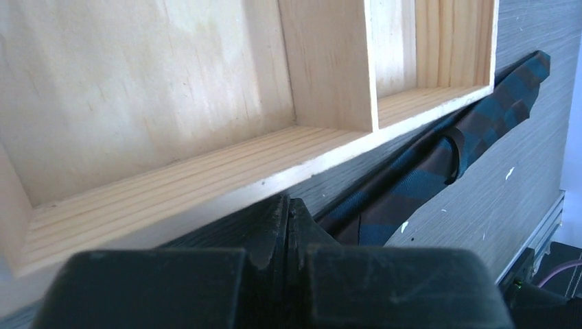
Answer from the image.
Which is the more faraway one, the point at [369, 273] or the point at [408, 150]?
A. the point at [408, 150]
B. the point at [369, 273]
A
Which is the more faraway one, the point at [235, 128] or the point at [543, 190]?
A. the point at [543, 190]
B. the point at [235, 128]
A
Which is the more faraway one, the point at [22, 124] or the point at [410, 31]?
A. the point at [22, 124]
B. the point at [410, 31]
B
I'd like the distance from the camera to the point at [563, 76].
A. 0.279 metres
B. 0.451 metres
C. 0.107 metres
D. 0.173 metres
B
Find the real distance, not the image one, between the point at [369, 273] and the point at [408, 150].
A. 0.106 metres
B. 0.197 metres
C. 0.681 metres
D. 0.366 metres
B
